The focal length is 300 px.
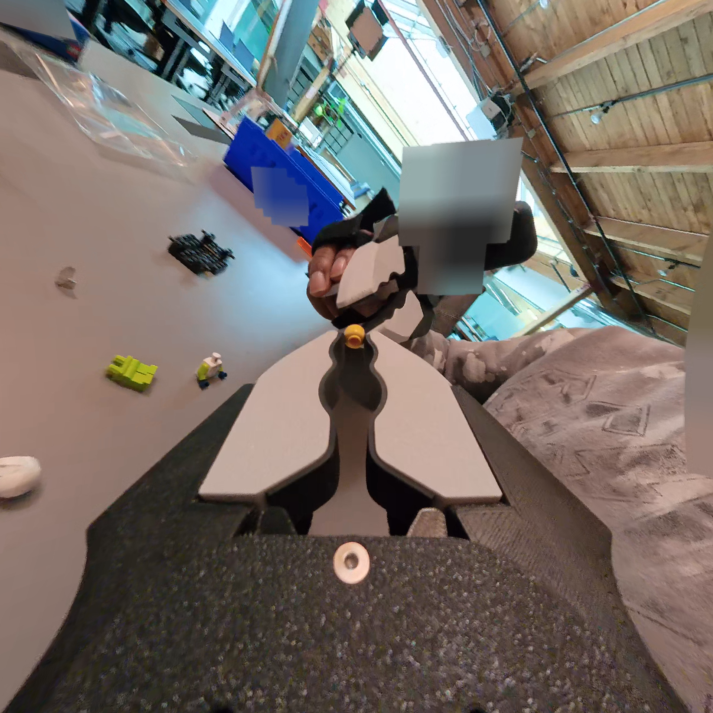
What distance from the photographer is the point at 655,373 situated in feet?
1.00

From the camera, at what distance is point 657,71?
107.21 inches

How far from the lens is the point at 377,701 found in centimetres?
3.6

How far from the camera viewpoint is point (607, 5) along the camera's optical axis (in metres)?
2.65

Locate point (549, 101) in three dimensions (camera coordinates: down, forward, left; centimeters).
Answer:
(-339.6, 397.9, -256.1)

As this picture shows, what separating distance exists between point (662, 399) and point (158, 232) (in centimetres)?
49.9

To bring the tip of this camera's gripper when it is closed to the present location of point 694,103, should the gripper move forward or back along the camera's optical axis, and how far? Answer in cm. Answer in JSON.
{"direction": "forward", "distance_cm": 253.3}

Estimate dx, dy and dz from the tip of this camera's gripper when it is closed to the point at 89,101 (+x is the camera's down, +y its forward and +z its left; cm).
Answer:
(-26.1, 17.3, 28.1)

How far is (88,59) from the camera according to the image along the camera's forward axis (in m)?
0.46

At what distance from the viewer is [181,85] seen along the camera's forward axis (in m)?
3.56

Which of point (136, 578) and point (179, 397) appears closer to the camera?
point (136, 578)

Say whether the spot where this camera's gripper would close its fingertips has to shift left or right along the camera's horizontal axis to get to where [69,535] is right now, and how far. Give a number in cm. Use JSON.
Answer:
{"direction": "left", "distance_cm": 11.0}

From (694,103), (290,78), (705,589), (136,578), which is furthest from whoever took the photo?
(694,103)

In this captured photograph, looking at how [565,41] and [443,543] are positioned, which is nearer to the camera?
[443,543]

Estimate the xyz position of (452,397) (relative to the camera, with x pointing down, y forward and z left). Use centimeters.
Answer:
(1.2, 9.0, -2.9)

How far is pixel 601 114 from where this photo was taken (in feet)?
10.76

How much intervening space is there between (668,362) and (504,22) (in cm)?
550.9

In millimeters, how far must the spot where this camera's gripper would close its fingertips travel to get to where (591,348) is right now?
365

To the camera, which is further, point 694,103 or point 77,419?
point 694,103

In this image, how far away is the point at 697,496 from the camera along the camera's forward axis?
0.21 m

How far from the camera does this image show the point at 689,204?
3361 millimetres

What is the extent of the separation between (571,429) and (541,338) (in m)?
0.18

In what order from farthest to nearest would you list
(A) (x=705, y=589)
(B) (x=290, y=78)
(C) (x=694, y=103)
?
(C) (x=694, y=103)
(B) (x=290, y=78)
(A) (x=705, y=589)

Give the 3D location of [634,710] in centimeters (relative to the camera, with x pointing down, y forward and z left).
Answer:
(4.3, 3.7, -3.4)

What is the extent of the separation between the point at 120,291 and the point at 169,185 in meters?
0.24

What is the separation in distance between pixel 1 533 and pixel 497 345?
19.96 inches

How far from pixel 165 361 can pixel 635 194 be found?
5679mm
